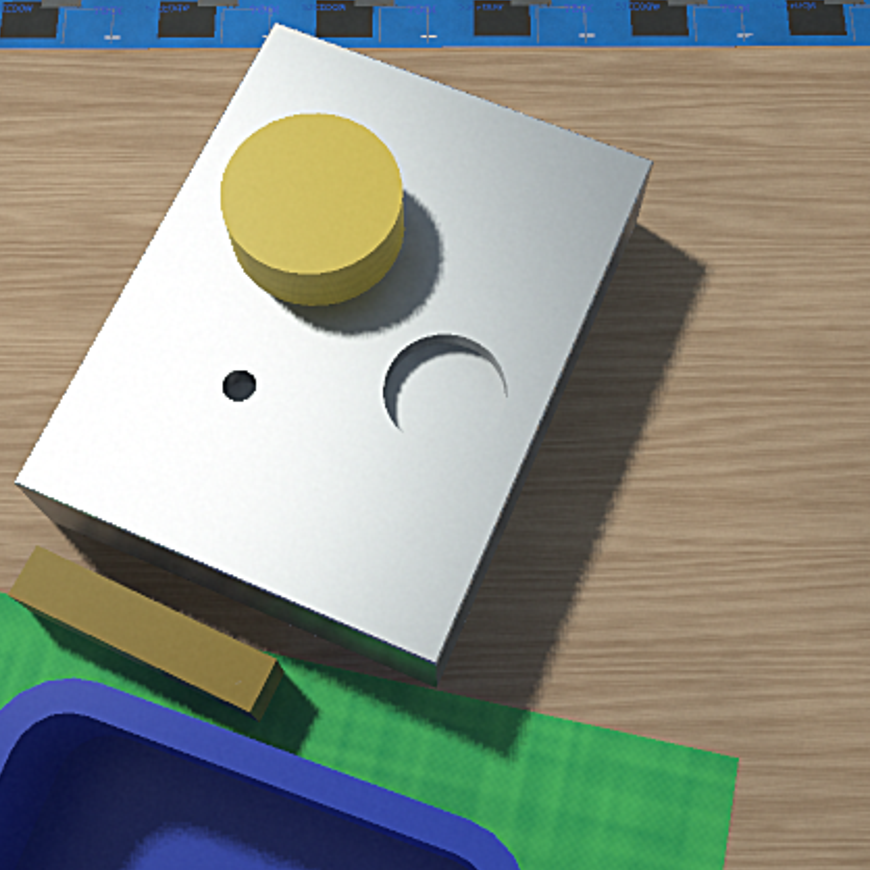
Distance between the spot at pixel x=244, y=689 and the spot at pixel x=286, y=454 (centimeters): 5.9 cm
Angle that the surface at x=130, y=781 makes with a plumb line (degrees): 90 deg
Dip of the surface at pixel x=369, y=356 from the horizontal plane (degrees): 0 deg
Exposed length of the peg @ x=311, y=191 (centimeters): 1.8 cm
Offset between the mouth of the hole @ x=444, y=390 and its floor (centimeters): 0.6 cm
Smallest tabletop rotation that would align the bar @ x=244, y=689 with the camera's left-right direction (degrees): 25 deg
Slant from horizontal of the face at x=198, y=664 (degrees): 0 deg
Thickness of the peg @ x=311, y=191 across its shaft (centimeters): 4.6 cm
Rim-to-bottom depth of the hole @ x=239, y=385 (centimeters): 0.8 cm
